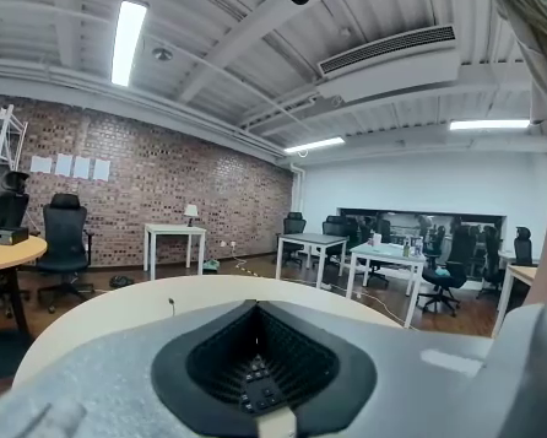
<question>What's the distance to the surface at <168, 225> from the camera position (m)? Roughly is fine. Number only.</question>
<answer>2.75</answer>
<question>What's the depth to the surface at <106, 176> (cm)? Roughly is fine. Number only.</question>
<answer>197</answer>
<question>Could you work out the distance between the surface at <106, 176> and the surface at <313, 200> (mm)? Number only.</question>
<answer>4441</answer>
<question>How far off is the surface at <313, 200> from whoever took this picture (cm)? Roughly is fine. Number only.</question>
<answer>482</answer>
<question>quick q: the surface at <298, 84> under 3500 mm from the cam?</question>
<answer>yes</answer>
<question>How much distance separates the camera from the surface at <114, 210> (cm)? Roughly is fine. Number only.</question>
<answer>210</answer>
